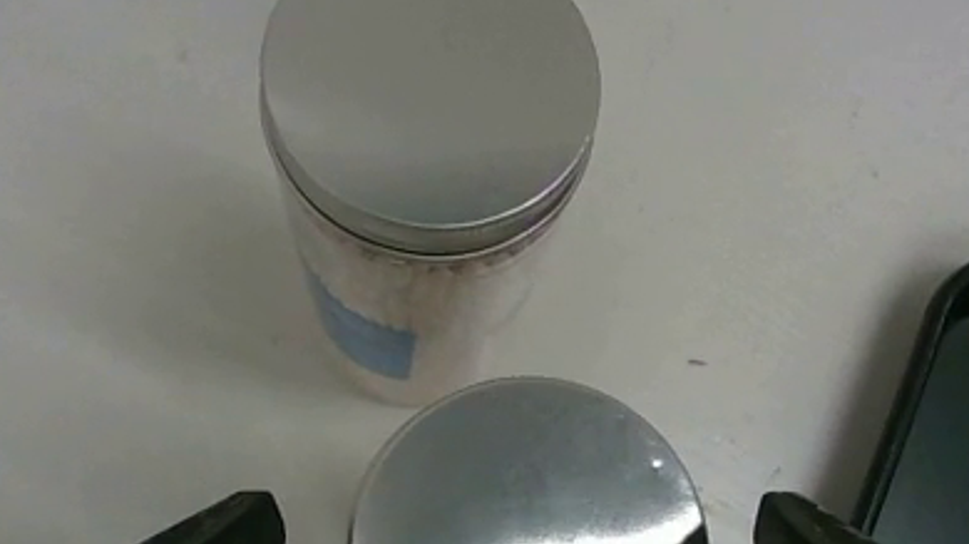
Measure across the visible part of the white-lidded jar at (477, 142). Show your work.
Actual size: about 5.5 cm
Opposite edges: (286, 198), (596, 108)
Apparent size = sqrt((596 - 286)^2 + (198 - 108)^2) = 323 px
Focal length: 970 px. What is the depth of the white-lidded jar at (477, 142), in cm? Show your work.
Distance = focal length * actual size / apparent size = 970 * 5.5 / 323 = 16.5 cm
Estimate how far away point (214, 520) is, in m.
0.128
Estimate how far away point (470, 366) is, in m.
0.267
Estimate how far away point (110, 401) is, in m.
0.286
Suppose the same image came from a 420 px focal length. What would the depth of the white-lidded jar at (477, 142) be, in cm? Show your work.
Distance = focal length * actual size / apparent size = 420 * 5.5 / 323 = 7.2 cm
